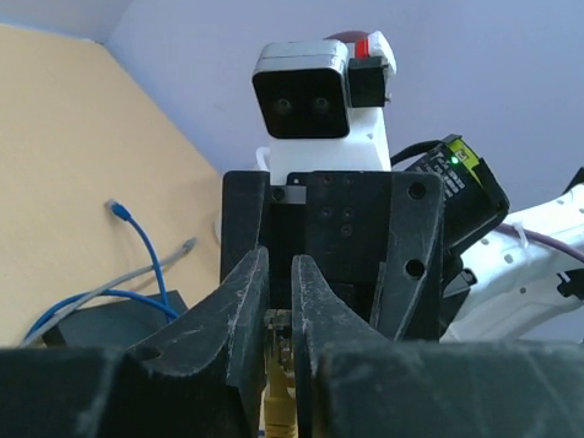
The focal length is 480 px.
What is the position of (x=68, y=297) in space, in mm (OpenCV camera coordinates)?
(-220, 77, 475)

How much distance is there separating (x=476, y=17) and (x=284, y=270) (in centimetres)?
70.2

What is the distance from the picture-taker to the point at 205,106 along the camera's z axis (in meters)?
0.93

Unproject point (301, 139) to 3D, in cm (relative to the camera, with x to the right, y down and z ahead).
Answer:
(0.5, -4.0, 24.0)

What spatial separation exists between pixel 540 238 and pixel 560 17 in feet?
1.71

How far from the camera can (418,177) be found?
201mm

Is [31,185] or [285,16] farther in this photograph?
[285,16]

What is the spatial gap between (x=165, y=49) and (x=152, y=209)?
0.40 meters

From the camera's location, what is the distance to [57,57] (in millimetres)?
781

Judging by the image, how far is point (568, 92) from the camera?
74.2cm

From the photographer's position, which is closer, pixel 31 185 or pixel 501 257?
pixel 501 257

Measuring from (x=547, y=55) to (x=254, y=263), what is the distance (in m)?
0.78

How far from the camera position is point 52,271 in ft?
1.58

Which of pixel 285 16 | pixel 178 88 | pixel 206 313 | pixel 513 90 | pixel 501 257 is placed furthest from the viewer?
pixel 178 88

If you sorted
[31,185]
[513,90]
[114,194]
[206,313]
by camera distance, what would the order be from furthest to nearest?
[513,90]
[114,194]
[31,185]
[206,313]

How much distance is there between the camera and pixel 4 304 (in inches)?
16.55

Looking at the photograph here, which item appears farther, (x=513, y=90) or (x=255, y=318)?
(x=513, y=90)

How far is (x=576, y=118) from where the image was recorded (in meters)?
0.75

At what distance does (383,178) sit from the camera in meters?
0.21

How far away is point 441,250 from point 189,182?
2.161 feet

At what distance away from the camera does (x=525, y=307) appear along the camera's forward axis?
0.48 m

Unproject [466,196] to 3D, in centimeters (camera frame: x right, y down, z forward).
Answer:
(9.8, -1.2, 26.8)

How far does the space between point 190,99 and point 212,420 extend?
933 mm
